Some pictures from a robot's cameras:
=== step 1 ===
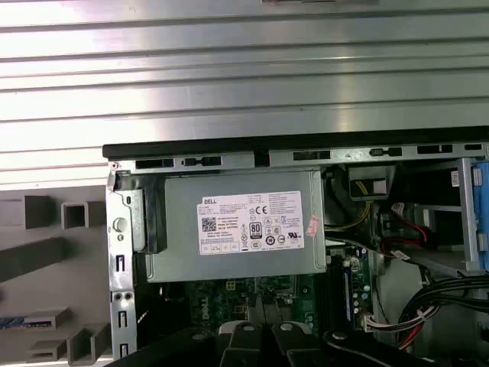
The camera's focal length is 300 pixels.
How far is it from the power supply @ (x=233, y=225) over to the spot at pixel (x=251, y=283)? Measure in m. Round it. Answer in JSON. {"answer_m": 0.16}
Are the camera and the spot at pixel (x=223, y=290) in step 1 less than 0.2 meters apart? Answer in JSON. {"answer": false}
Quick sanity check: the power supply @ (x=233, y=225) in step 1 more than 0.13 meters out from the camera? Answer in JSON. {"answer": true}
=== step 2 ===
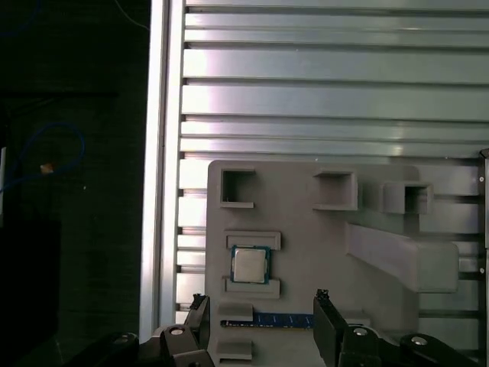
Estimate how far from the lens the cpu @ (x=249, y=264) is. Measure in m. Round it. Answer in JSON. {"answer_m": 0.30}
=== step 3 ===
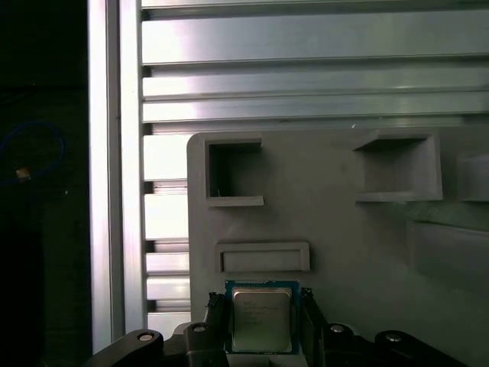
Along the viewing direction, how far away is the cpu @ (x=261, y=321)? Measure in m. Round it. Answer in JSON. {"answer_m": 0.15}
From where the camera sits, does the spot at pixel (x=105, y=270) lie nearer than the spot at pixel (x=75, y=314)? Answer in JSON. {"answer": true}
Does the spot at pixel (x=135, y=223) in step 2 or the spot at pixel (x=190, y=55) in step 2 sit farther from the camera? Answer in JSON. {"answer": "spot at pixel (x=135, y=223) in step 2"}
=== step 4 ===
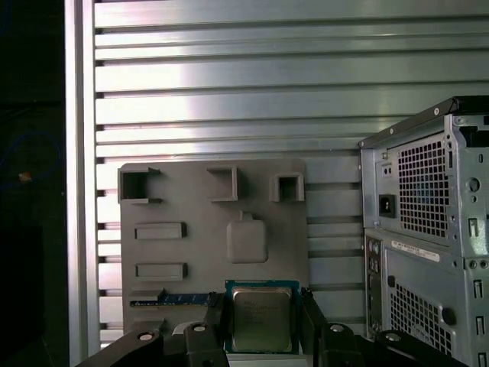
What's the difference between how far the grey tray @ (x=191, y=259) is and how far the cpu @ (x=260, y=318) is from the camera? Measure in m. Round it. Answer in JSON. {"answer_m": 0.21}
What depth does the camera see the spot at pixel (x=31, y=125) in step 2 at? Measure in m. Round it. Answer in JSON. {"answer_m": 1.20}
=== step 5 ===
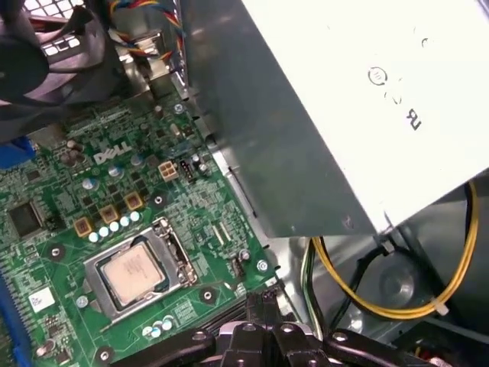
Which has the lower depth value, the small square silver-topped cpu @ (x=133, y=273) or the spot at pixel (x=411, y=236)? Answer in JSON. {"answer": "small square silver-topped cpu @ (x=133, y=273)"}
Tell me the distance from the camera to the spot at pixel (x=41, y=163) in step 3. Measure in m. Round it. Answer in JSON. {"answer_m": 1.08}
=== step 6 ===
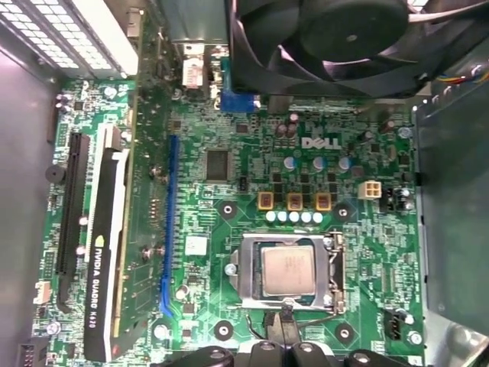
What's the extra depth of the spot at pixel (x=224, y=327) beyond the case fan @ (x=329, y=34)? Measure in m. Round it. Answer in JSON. {"answer_m": 0.08}
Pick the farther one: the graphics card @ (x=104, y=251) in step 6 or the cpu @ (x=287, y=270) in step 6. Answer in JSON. {"answer": "cpu"}
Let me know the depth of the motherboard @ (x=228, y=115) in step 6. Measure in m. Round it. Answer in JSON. {"answer_m": 0.21}
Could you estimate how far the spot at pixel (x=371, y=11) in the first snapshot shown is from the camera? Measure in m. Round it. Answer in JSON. {"answer_m": 0.39}
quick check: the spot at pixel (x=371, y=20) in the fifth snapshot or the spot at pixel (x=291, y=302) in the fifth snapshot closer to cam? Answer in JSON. {"answer": "spot at pixel (x=371, y=20) in the fifth snapshot"}
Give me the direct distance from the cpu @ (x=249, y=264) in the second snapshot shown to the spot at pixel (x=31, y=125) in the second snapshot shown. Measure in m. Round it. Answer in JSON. {"answer_m": 1.30}
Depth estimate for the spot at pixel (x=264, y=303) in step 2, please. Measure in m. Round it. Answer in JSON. {"answer_m": 0.31}
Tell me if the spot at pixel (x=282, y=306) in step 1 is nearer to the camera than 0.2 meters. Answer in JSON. {"answer": false}
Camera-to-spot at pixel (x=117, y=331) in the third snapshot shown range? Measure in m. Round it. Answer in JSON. {"answer_m": 0.20}
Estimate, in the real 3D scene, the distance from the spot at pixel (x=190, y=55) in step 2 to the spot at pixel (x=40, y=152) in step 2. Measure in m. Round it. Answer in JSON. {"answer_m": 1.16}
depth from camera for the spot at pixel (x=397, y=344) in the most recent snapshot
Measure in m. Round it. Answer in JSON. {"answer_m": 0.19}
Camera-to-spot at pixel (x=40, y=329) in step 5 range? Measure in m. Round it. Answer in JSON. {"answer_m": 0.19}
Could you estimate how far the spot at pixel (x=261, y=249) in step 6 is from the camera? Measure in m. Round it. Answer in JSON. {"answer_m": 0.19}
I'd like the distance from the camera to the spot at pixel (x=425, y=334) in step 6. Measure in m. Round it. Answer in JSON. {"answer_m": 0.20}
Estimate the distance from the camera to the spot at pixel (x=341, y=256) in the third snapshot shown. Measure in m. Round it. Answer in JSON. {"answer_m": 0.19}
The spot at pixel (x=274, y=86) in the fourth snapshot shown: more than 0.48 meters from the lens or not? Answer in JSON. {"answer": false}
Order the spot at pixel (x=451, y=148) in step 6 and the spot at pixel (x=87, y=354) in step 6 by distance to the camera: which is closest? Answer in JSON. {"answer": "spot at pixel (x=87, y=354) in step 6"}
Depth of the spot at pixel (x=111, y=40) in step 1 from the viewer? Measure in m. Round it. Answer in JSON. {"answer_m": 0.39}
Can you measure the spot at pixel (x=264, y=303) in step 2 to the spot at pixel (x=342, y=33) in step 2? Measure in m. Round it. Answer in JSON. {"answer_m": 0.30}
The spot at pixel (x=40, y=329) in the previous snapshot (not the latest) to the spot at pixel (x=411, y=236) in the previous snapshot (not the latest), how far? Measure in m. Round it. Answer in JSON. {"answer_m": 0.27}
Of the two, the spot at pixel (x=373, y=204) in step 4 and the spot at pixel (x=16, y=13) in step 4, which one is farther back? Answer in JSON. {"answer": "spot at pixel (x=16, y=13) in step 4"}
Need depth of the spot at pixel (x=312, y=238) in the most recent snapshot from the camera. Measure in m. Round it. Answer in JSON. {"answer_m": 0.19}
